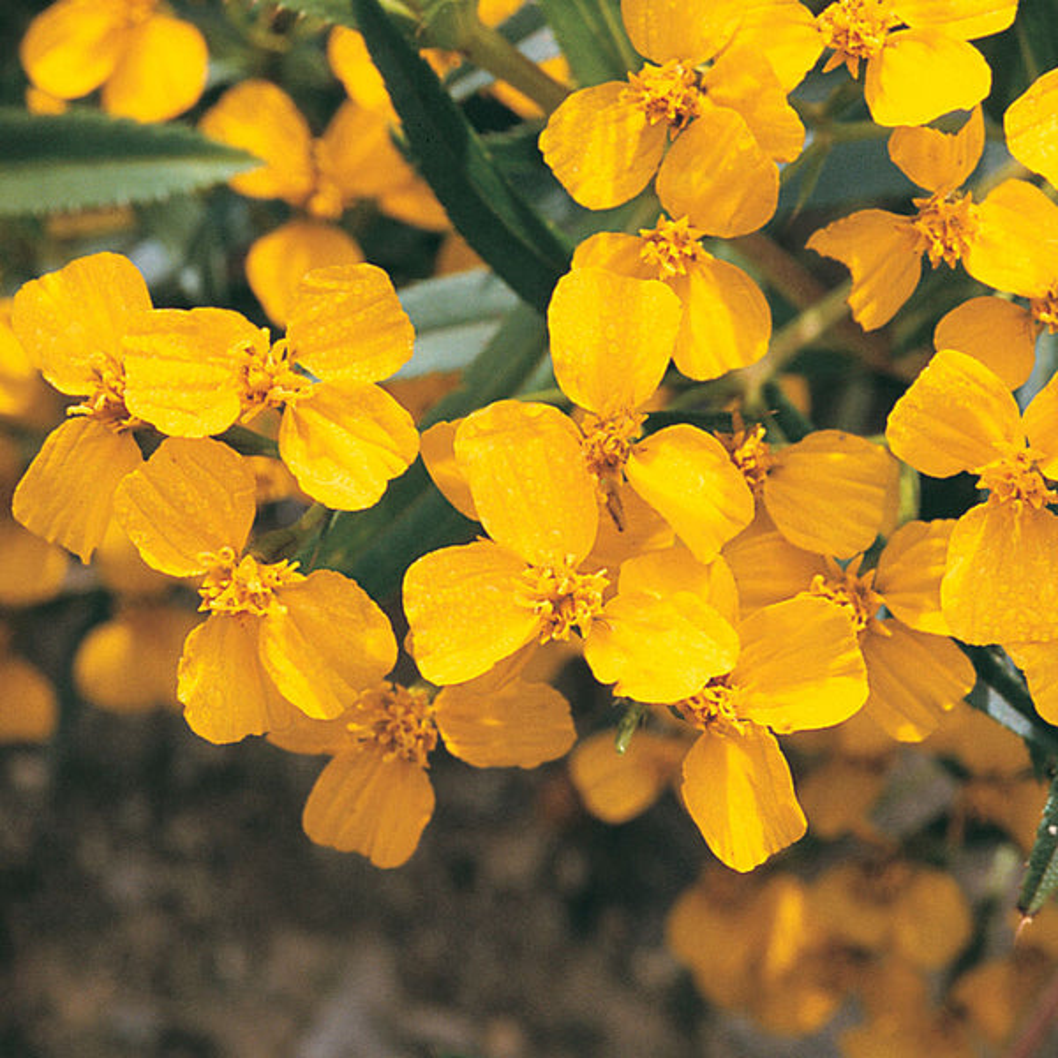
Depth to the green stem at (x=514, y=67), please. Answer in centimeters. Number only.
9.4
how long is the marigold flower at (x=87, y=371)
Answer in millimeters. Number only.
14
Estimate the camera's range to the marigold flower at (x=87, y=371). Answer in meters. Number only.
0.086
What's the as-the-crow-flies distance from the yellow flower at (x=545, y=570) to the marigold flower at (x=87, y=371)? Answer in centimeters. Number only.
2.4
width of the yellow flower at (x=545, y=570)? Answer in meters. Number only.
0.015
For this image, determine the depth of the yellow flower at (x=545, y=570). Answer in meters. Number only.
0.082
